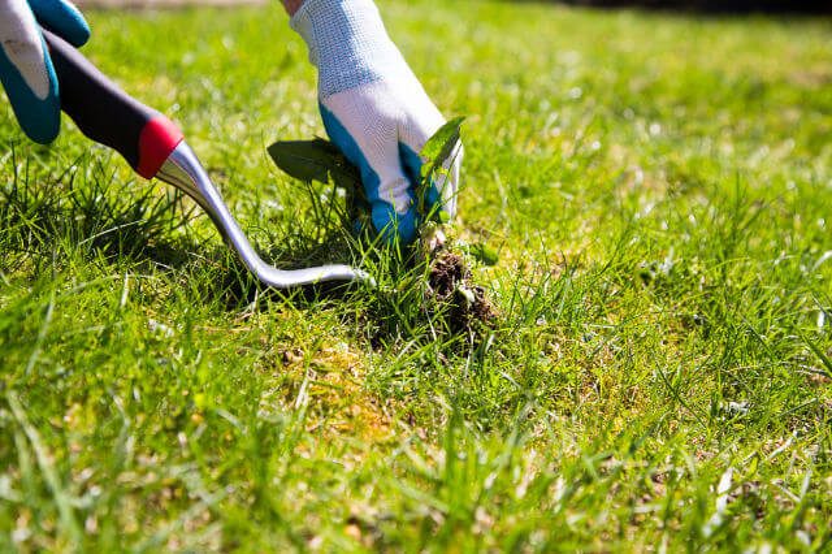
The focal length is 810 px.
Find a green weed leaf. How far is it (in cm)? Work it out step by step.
Pixel: (316, 163)
Edge pixels: (269, 147), (360, 178)
Apparent size = √((360 − 269)² + (178 − 147)²) = 96 px
Physical size ≈ 7.2 cm
Depth = focal length × physical size / apparent size = 810 × 7.2 / 96 = 60.8 cm
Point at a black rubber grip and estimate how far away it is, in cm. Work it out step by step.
Pixel: (98, 102)
Edge pixels: (42, 29), (141, 155)
Apparent size = √((141 − 42)² + (155 − 29)²) = 160 px
Physical size ≈ 10.3 cm
Depth = focal length × physical size / apparent size = 810 × 10.3 / 160 = 52.1 cm
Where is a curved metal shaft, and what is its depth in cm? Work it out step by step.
Pixel: (232, 232)
Edge pixels: (164, 164), (367, 278)
Apparent size = √((367 − 164)² + (278 − 164)²) = 233 px
Physical size ≈ 15.3 cm
Depth = focal length × physical size / apparent size = 810 × 15.3 / 233 = 53.2 cm
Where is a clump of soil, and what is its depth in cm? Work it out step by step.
Pixel: (459, 295)
Edge pixels: (436, 256), (481, 333)
Apparent size = √((481 − 436)² + (333 − 256)²) = 89 px
Physical size ≈ 6.1 cm
Depth = focal length × physical size / apparent size = 810 × 6.1 / 89 = 55.5 cm
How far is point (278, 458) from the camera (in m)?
0.445
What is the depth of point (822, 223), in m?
0.780
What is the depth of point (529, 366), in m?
0.533
